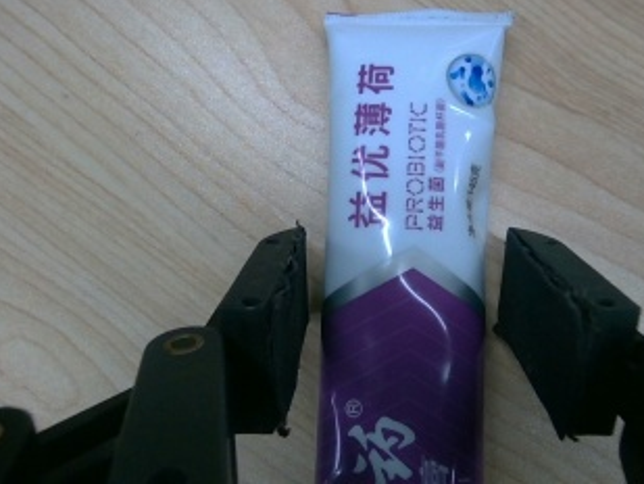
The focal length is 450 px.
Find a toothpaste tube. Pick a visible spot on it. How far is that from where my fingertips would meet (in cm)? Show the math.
Where the fingertips would meet: at (401, 259), depth ~ 11.2 cm
Toothpaste tube: at (411, 234), depth ~ 9.5 cm
Ahead = object depth - fingertip depth = 9.5 - 11.2 = -1.7 cm
Right of the fingertips ~ 0.1 cm
Down from the fingertips ~ -0.6 cm
Total distance = sqrt(ahead**2 + right**2 + down**2) = sqrt((-1.7)**2 + 0.1**2 + (-0.6)**2) = 1.8 cm
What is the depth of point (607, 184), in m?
0.11
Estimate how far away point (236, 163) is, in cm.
11.7
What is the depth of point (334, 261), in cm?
9.7
